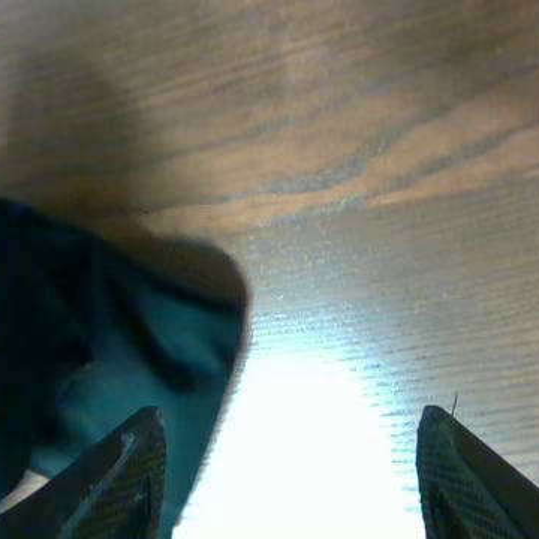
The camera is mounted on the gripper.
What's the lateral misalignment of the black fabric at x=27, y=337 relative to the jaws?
left 136mm
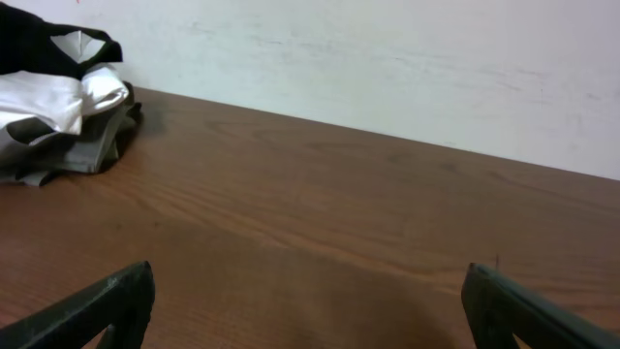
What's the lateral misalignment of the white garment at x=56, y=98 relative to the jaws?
left 307mm
